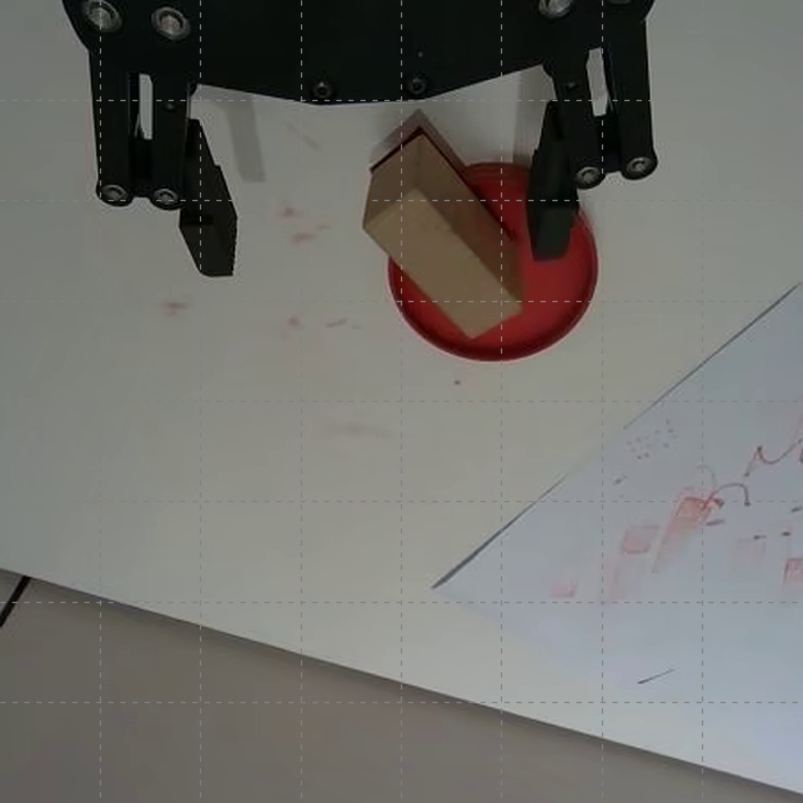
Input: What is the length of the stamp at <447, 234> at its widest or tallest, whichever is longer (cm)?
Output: ~5.7cm
